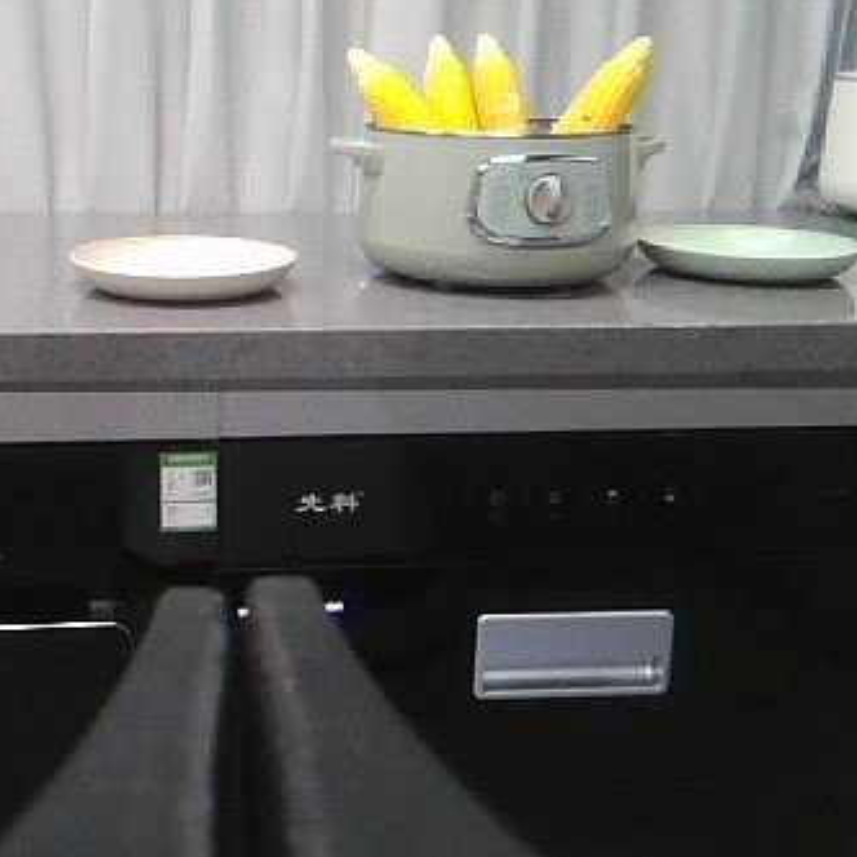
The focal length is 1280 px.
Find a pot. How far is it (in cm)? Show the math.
Location: (533, 207)
Edge pixels: (362, 202), (636, 202)
Span in pixels = 636 - 362 = 274 px
Physical span ≈ 22.8 cm
Depth = focal length * physical span / span in pixels = 1280 * 22.8 / 274 = 106.5 cm
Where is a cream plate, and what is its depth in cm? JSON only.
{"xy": [734, 254], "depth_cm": 111.3}
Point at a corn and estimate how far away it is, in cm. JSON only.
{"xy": [602, 107], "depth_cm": 111.8}
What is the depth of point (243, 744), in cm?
11.3
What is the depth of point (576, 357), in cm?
97.6
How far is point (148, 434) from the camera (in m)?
0.972
